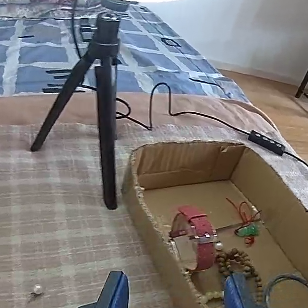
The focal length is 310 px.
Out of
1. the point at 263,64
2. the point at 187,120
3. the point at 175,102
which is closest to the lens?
the point at 187,120

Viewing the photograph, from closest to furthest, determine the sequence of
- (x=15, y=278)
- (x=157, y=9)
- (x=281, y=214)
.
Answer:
1. (x=15, y=278)
2. (x=281, y=214)
3. (x=157, y=9)

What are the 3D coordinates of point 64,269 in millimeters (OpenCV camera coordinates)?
(-84, 104, 262)

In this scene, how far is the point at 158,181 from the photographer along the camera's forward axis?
0.368m

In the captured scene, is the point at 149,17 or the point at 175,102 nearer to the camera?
the point at 175,102

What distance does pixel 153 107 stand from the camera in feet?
1.771

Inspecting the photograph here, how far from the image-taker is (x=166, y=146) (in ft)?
1.139

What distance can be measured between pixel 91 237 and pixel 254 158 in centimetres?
22.1

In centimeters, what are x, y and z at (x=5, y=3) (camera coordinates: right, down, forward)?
(-49.1, -51.7, 86.2)

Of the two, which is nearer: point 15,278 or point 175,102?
point 15,278

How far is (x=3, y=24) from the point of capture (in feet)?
2.737

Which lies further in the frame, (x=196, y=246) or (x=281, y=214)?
(x=281, y=214)

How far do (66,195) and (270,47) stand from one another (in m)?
1.933

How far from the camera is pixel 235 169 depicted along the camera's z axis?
1.335 feet

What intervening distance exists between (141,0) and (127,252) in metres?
0.242

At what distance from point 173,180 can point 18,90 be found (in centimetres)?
35.1

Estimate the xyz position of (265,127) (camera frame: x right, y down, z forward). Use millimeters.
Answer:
(226, -59, 606)

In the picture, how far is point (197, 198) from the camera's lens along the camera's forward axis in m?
0.372

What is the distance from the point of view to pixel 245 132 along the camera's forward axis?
0.543m

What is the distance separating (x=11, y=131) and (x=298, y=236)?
39.6 cm

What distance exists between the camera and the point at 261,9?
1690mm

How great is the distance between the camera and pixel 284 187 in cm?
34.1

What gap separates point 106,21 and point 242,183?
0.261 meters
